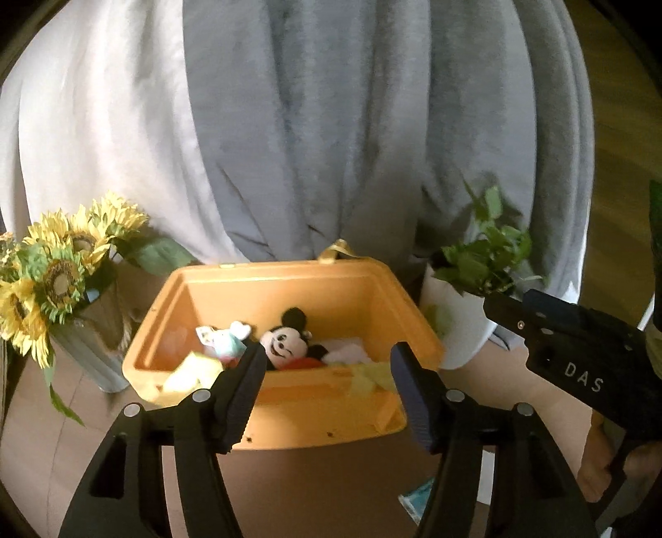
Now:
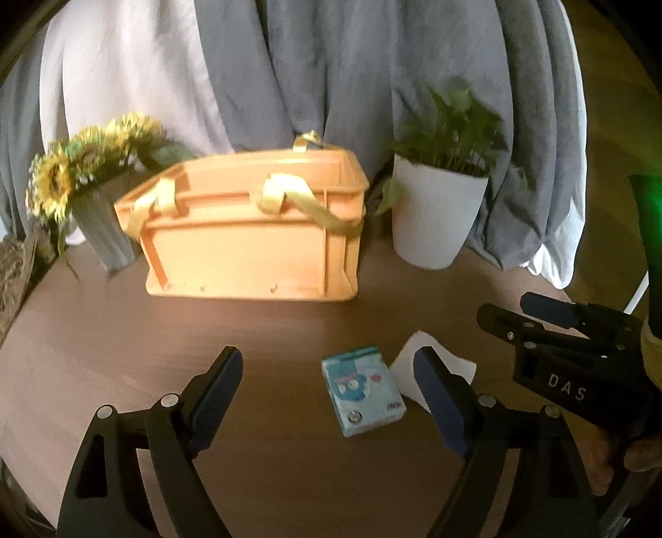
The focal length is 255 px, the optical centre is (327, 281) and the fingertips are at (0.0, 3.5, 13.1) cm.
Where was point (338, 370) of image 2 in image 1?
[420, 501]
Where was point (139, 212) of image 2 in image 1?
[172, 395]
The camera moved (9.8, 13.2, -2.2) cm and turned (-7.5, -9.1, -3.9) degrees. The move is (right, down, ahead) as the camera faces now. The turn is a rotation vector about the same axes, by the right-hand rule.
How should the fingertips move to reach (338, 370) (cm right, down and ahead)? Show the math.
Match in image 1: (420, 501)
Lens distortion: too large to triangulate
Depth by eye ~ 20.5 cm
Right of the camera ~ 0.9 cm
Down from the camera ~ 7.5 cm
Offset = (right, down, depth) - fingertips = (0.9, 7.5, 20.5) - (0.0, 3.5, 13.1) = (0.9, 4.0, 7.4) cm
Is that point where the fingertips would close? no
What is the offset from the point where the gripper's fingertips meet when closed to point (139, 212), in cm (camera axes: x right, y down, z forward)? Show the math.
Match in image 1: (172, 395)
Lens distortion: too large to triangulate
Depth by eye ~ 20.7 cm
Right of the camera ~ -19.9 cm
Down from the camera ~ -7.2 cm
Offset = (right, down, depth) - fingertips = (-19.9, -7.2, 20.7) - (0.0, 3.5, 13.1) = (-19.9, -10.7, 7.6) cm
Is that point where the fingertips would close? no
